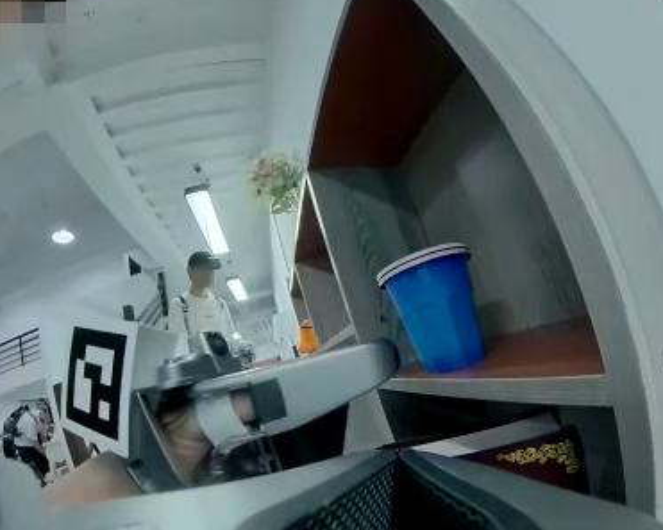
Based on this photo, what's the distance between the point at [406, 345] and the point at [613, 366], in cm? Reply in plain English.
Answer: The estimated distance from the point at [613, 366] to the point at [406, 345] is 25.7 cm.
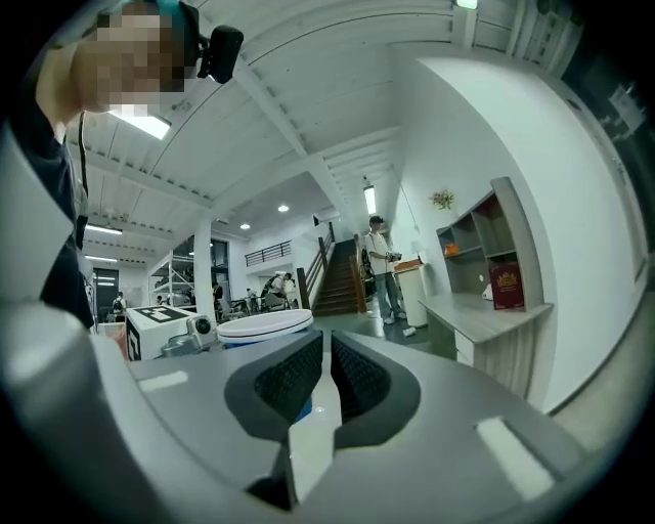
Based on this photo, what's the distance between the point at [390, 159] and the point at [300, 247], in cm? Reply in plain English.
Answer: The estimated distance from the point at [300, 247] to the point at [390, 159] is 289.0 cm.
